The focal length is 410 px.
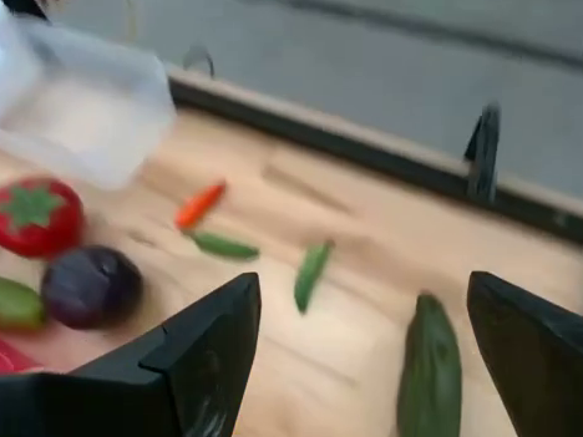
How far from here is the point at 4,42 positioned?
0.439 m

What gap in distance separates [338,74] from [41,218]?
143.3 cm

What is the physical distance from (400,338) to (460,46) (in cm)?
162.8

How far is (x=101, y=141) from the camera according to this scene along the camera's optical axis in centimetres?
43.1

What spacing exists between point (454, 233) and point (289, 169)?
0.160 m

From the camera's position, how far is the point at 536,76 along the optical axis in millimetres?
1469

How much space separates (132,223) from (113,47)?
0.177m

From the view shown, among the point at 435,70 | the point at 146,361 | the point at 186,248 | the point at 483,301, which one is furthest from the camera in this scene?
the point at 435,70

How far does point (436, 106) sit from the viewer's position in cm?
144.9

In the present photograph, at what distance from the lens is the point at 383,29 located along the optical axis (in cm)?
168.4

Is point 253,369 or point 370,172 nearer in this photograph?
point 253,369

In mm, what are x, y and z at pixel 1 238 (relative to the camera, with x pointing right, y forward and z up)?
(-220, 326, -15)

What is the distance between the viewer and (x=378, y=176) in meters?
0.370

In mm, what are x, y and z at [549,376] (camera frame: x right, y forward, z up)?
(47, 68, -29)

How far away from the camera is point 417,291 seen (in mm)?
313

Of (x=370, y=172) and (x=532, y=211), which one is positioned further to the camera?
(x=370, y=172)

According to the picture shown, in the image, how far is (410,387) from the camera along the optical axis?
0.274 meters

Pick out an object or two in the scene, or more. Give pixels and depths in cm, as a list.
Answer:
- cucumber (429, 371): 26.7 cm
